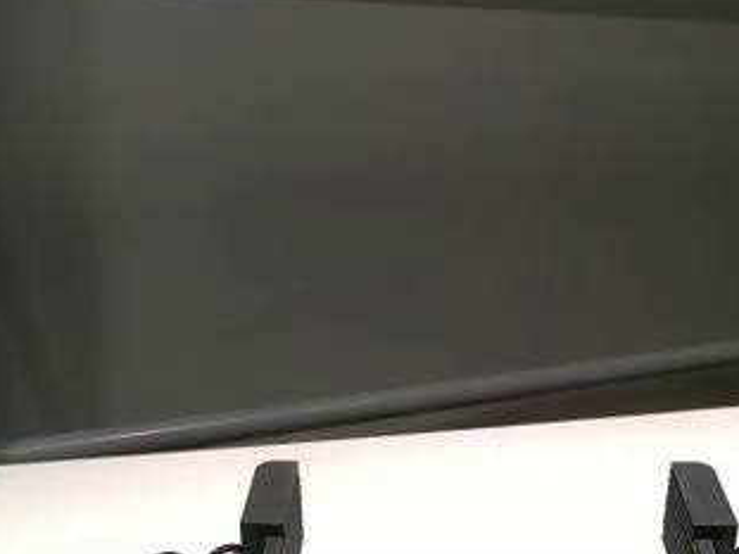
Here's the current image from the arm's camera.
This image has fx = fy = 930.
Need depth of pixel <390, 153> from the camera. Use cm. Round it.
91
How far is pixel <571, 222> from where the picture was taken, in cm? Round it.
102
Camera distance of pixel <485, 291>, in cm? Round it.
101
Which lies at a shorter distance from the camera: pixel <535, 490> or pixel <160, 296>?
pixel <535, 490>
